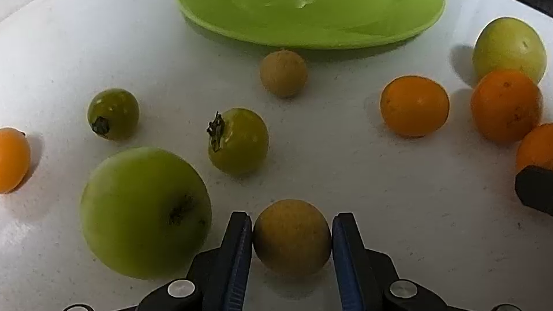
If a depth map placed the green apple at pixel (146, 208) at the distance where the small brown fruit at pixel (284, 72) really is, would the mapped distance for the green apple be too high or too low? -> Too high.
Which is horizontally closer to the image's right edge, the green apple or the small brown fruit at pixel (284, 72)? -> The small brown fruit.
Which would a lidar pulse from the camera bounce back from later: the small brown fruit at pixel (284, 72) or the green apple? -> The small brown fruit.
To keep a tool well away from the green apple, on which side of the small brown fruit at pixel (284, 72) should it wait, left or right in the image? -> Right.
